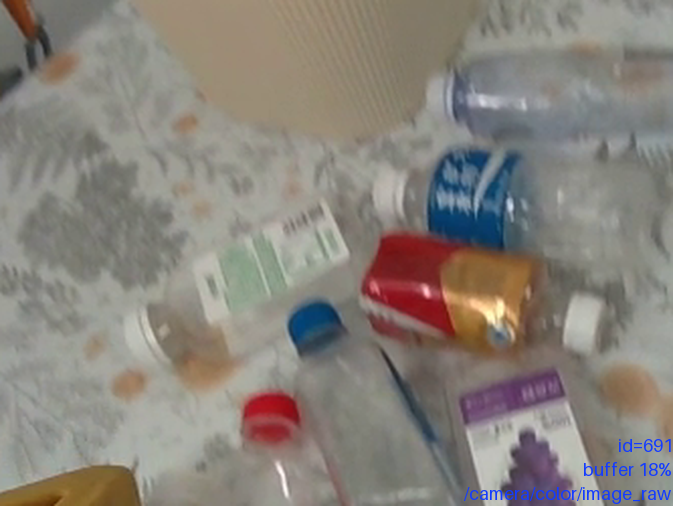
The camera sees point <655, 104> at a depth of 47.3 cm.
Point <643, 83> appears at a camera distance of 47.1 cm.
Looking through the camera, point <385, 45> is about 51.2 cm away.
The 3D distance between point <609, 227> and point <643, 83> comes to 9.3 cm.
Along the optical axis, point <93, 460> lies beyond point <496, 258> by 8.2 cm.
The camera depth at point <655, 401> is 40.8 cm.
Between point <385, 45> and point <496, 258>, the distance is 17.4 cm.
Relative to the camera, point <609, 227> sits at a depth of 46.1 cm.
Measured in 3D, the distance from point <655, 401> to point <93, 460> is 33.1 cm.
